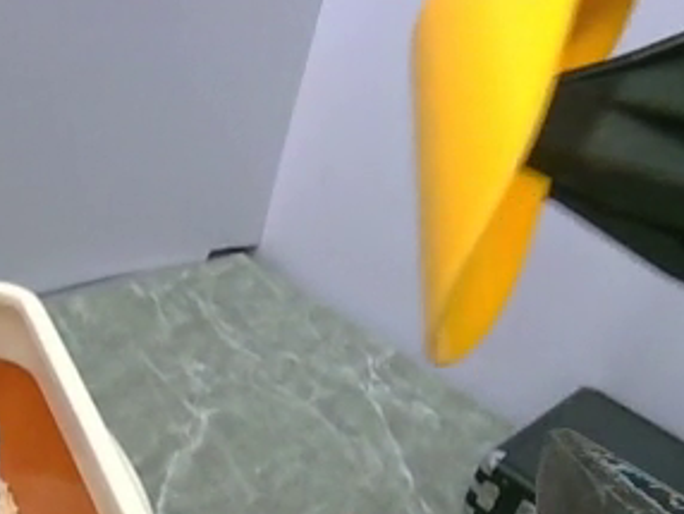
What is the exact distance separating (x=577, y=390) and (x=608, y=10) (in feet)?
2.248

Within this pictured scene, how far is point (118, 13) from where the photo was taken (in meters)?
0.793

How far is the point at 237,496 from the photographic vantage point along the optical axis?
68.9cm

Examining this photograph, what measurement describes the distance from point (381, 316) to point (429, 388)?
0.423 ft

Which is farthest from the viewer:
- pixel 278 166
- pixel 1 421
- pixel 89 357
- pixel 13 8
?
pixel 278 166

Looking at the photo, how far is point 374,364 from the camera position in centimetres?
91.4

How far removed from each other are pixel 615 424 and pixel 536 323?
0.129 meters

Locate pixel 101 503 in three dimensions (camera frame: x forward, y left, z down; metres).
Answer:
(0.430, 0.114, 0.116)

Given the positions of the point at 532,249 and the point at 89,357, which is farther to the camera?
the point at 532,249

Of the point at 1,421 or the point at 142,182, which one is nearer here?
the point at 1,421

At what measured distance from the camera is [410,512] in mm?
727

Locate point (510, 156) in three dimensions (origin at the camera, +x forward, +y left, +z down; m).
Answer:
(0.191, -0.034, -0.020)

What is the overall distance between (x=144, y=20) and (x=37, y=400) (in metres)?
0.381

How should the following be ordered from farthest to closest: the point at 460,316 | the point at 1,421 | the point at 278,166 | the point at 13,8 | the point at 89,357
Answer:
the point at 278,166 > the point at 89,357 > the point at 13,8 > the point at 1,421 > the point at 460,316

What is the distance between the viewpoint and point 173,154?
3.025 ft

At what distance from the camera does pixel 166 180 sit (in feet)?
3.051

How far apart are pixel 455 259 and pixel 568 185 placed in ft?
0.227

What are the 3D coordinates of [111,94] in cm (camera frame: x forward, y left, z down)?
(82.6, 20.2, -14.1)

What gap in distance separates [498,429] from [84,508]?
459 millimetres

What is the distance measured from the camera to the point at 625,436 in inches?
31.61

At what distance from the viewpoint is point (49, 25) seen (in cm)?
74.7

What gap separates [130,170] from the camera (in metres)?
0.888

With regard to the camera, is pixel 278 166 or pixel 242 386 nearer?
pixel 242 386
